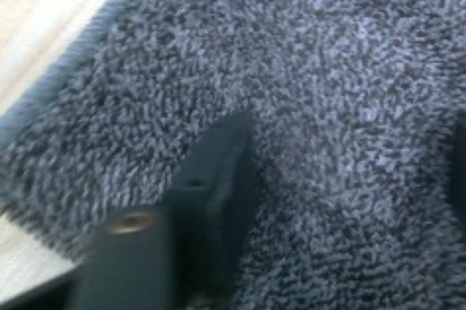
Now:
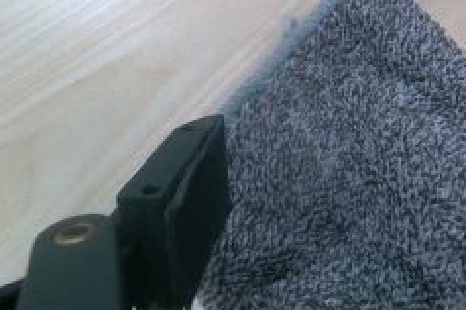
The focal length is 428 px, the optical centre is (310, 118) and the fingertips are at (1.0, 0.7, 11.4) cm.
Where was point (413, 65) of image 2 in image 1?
out of view
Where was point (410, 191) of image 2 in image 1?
[328, 116]
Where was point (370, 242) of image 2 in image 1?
[285, 183]
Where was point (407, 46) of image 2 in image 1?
out of view
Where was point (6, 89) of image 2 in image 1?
out of view
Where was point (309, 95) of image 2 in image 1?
[200, 7]
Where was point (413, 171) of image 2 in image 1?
[331, 91]
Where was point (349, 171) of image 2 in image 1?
[257, 99]
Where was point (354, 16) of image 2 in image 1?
out of view
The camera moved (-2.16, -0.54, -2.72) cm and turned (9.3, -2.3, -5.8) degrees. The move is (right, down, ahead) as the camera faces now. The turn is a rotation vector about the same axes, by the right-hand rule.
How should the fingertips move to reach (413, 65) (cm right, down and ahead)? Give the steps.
In image 1: out of view, so can't triangulate
Depth by eye: about 14.4 cm
Right of the camera = (x - centre x) * depth / focal length = (413 - 310) * 14.4 / 428 = 3.5 cm
Down from the camera = (y - centre y) * depth / focal length = (65 - 118) * 14.4 / 428 = -1.8 cm
From the fingertips = (right, down, depth) - fingertips = (3.5, -1.8, 14.4) - (1.0, 0.7, 11.4) = (2.5, -2.5, 3.0) cm
Between the fingers? no
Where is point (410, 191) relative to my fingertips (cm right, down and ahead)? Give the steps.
In image 1: (328, 116)
Lens distortion: small
With the camera's turn undone = (328, 116) rotated by (-9.3, 2.3, 5.8) degrees = (342, 189)
Parallax in x = 342 - 410 = -68 px
Pixels from centre = 342 - 310 = 32 px
Depth = (focal length * move right - pixels from centre * move ahead) / parallax = (428 * (-2.16) - 32 * (-2.72)) / (-68) = (-924.48 - (-87.04)) / (-68) = -837.44 / (-68) = 12.3 cm
Right of the camera = (x - centre x) * depth / focal length = (410 - 310) * 12.3 / 428 = 2.9 cm
Down from the camera = (y - centre y) * depth / focal length = (191 - 118) * 12.3 / 428 = 2.1 cm
From the fingertips = (right, down, depth) - fingertips = (2.9, 2.1, 12.3) - (1.0, 0.7, 11.4) = (1.9, 1.4, 0.9) cm
Between the fingers? maybe
